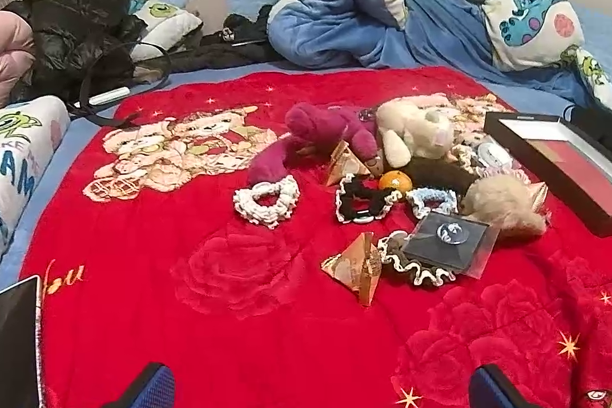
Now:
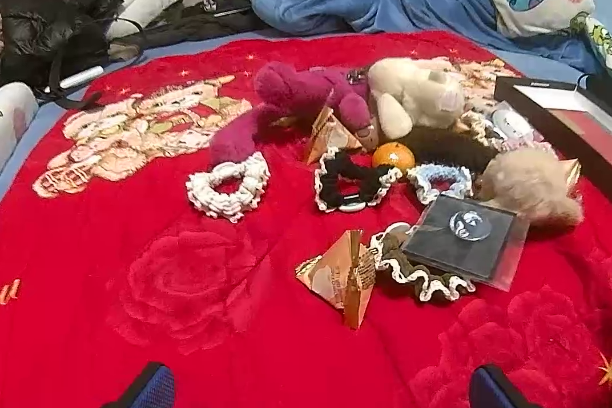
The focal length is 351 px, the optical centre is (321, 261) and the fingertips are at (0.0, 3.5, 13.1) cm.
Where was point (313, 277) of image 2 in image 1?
[335, 268]
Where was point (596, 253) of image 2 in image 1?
[558, 256]
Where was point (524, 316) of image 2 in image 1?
[494, 300]
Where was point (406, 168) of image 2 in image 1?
[405, 191]
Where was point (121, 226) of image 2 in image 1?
[175, 228]
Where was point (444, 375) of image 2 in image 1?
[432, 336]
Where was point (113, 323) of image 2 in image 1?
[180, 297]
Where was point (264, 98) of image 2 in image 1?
[292, 131]
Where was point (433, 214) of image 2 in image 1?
[425, 225]
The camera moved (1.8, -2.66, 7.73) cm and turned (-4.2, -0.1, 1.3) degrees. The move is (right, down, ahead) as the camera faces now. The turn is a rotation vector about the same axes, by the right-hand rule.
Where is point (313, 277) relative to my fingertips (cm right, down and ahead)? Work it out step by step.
In image 1: (335, 268)
Lens distortion: small
Corrected for the turn = (335, 268) rotated by (4.2, 0.1, -1.3) degrees = (335, 242)
Disparity in y = 242 - 277 = -35 px
Pixels from centre = 242 - 261 = -19 px
Depth = (focal length * move down - pixels from centre * move ahead) / disparity = (351 * (-2.66) - (-19) * 7.73) / (-35) = (-933.66 - (-146.87)) / (-35) = -786.79 / (-35) = 22.5 cm
Right of the camera = (x - centre x) * depth / focal length = (313 - 321) * 22.5 / 351 = -0.5 cm
Down from the camera = (y - centre y) * depth / focal length = (277 - 261) * 22.5 / 351 = 1.0 cm
Offset = (right, down, depth) - fingertips = (-0.5, 1.0, 22.5) - (0.0, 3.5, 13.1) = (-0.5, -2.5, 9.4) cm
Is that point where the fingertips would close? no
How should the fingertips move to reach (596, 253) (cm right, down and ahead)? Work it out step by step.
In image 1: (558, 256)
Lens distortion: too large to triangulate
Depth by eye: about 23.8 cm
Right of the camera: about 24.2 cm
Down from the camera: about -0.8 cm
Offset = (right, down, depth) - fingertips = (24.2, -0.8, 23.8) - (0.0, 3.5, 13.1) = (24.2, -4.3, 10.7) cm
Is that point where the fingertips would close? no
